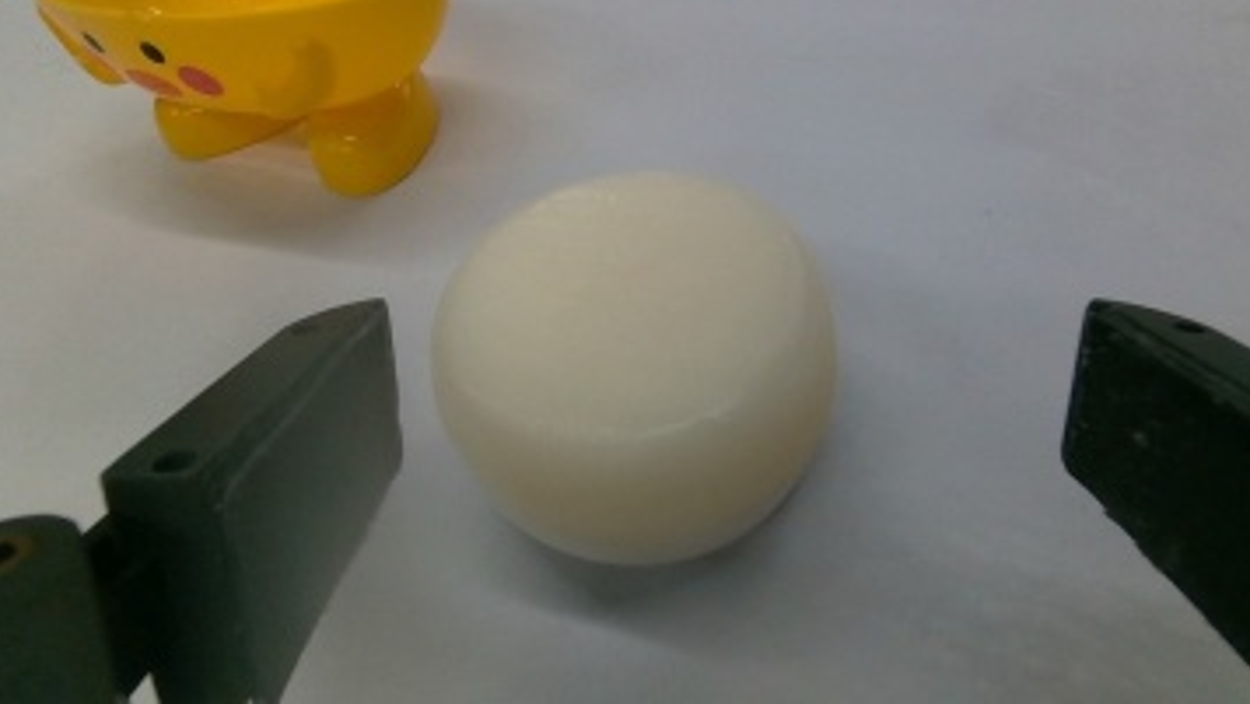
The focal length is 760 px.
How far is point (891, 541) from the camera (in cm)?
12.7
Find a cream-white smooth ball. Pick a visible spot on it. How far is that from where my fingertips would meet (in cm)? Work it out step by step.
Where the fingertips would meet: at (720, 327), depth: about 11.2 cm
Cream-white smooth ball: at (639, 344), depth: about 11.2 cm
Forward = object depth - fingertip depth = 11.2 - 11.2 = 0.0 cm
Right of the fingertips: about -1.2 cm
Down from the fingertips: about 0.3 cm
Straight-line distance = sqrt(forward^2 + right^2 + down^2) = sqrt(0.0^2 + (-1.2)^2 + 0.3^2) = 1.2 cm
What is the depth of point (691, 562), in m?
0.13
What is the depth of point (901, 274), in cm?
16.4
